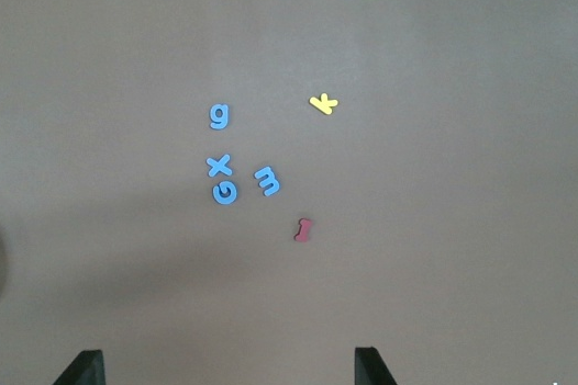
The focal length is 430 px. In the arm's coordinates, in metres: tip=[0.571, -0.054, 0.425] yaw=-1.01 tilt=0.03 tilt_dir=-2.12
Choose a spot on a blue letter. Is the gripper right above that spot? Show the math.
Blue letter: at (220, 121)
Spot straight below the gripper: (243, 199)
Gap right in the image: about -0.028 m
Gap up in the image: about 0.106 m
Image right, in the arm's axes = (cos(yaw), sin(yaw)) = (cos(-1.01), sin(-1.01)) = (0.532, -0.847)
Image up, in the arm's axes = (-sin(yaw), cos(yaw)) = (0.847, 0.532)
Move = gap right * image right + gap up * image up = -0.028 * (0.532, -0.847) + 0.106 * (0.847, 0.532) = (0.075, 0.080) m
New position = tip + move = (0.571, -0.054) + (0.075, 0.080) = (0.646, 0.026) m
Distance to move = sqrt(0.075^2 + 0.080^2) = 0.110 m
Lined up (within 0.02 m)? 0.110 >= 0.02, so no
